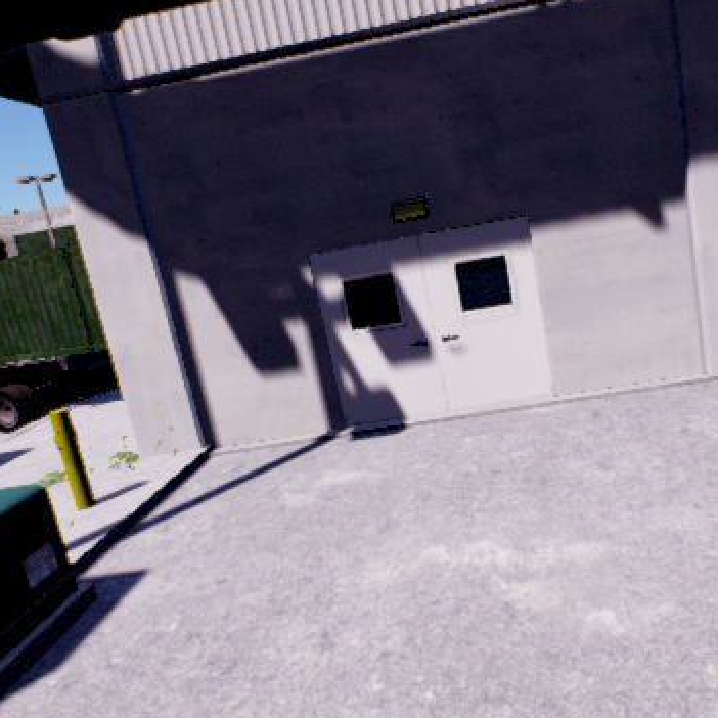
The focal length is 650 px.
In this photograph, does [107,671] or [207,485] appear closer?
[107,671]

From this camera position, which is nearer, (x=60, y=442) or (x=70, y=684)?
(x=70, y=684)

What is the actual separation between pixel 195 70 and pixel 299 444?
5.05m

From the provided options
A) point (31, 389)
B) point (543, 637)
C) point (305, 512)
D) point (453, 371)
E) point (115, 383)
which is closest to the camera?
point (543, 637)

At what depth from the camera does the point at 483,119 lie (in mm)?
8207

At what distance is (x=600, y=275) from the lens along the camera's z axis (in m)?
8.33

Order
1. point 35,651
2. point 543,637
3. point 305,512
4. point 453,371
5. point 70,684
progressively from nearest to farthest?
point 543,637 < point 70,684 < point 35,651 < point 305,512 < point 453,371

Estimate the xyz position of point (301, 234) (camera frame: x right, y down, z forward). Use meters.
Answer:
(-0.72, -1.68, 8.96)

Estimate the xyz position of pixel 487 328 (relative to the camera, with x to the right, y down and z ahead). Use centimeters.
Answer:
(181, -42, 884)

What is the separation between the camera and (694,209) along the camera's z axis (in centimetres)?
776

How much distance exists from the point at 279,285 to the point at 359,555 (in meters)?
4.52

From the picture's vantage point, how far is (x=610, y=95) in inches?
309

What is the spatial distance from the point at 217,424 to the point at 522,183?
545 cm

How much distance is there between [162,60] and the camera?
8.81 meters

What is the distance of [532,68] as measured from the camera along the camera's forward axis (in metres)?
7.97

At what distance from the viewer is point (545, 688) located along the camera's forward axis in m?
3.63

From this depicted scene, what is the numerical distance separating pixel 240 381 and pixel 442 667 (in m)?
6.16

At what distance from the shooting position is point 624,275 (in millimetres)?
8279

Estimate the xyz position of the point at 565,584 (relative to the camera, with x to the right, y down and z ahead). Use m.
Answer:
(1.50, 1.62, 4.56)

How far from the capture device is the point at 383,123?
8450 mm

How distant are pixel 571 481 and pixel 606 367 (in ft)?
9.66

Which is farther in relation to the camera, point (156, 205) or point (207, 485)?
point (156, 205)

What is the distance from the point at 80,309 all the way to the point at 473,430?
915 centimetres
